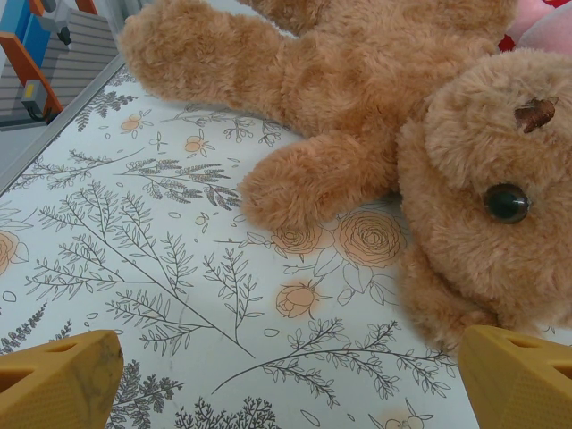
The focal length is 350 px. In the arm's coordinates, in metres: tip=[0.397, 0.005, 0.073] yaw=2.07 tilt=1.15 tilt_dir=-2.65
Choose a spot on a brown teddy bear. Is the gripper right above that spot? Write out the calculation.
Brown teddy bear: at (429, 134)
Where the gripper would land: (287, 405)
Error right in the image ≈ 0.058 m
Error up in the image ≈ 0.082 m
Image right, in the arm's axes = (cos(yaw), sin(yaw)) = (cos(2.07), sin(2.07)) = (-0.479, 0.878)
Image up, in the arm's axes = (-sin(yaw), cos(yaw)) = (-0.878, -0.479)
Move = error right × image right + error up × image up = 0.058 × (-0.479, 0.878) + 0.082 × (-0.878, -0.479) = (-0.100, 0.012) m
Target = tip + move = (0.397, 0.005) + (-0.100, 0.012) = (0.297, 0.017) m
Distance to move = √((-0.100)² + 0.012²) = 0.101 m
Lined up (within 0.02 m)? 0.101 ≥ 0.02, so no
